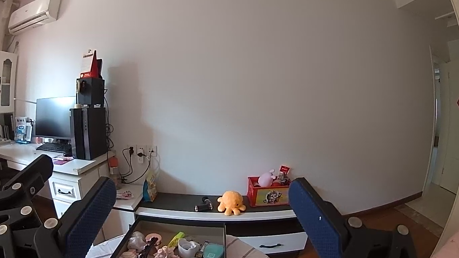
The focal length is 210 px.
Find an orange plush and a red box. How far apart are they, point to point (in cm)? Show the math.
Orange plush: pixel (231, 201), depth ≈ 130.8 cm
Red box: pixel (272, 195), depth ≈ 137.6 cm
Gap across the image ≈ 31.6 cm
Depth gap = 137.6 − 130.8 = 6.8 cm
Straight-line distance = √(gap across the image² + depth gap²) = √(31.6² + 6.8²) = 32.3 cm
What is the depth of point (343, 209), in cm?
156.6
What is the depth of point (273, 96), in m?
1.553
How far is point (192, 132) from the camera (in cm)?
159.5
